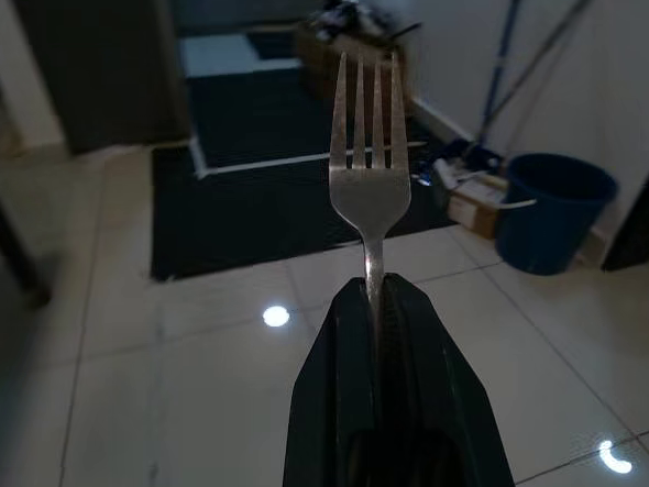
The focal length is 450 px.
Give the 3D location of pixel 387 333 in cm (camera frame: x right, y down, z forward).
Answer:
(1.2, 1.7, 8.3)

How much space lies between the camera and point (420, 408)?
69 millimetres

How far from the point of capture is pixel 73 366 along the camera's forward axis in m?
1.02

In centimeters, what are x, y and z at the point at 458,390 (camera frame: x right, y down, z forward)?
(2.1, 2.3, 7.1)

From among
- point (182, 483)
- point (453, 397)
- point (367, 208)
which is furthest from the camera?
point (182, 483)

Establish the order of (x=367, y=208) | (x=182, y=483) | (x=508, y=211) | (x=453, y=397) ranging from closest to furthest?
1. (x=453, y=397)
2. (x=367, y=208)
3. (x=182, y=483)
4. (x=508, y=211)

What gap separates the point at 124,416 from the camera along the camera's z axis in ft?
3.05

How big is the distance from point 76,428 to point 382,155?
1021mm

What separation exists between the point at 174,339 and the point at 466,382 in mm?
1085

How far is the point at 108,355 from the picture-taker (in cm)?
103.7

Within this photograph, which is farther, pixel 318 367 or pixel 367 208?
pixel 367 208

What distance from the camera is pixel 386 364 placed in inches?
3.09

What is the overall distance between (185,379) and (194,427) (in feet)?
0.37

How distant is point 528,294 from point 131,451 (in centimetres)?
99.4

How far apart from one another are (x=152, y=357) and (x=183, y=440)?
22.3 cm

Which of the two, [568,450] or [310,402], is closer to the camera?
[310,402]

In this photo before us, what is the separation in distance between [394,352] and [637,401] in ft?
3.70

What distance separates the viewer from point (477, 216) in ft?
4.39

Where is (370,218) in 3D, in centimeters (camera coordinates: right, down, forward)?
(1.2, -0.7, 12.1)

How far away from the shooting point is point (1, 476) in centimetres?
85.5

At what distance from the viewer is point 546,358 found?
3.353 ft

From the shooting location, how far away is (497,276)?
122.8 cm

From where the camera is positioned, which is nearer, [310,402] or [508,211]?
[310,402]
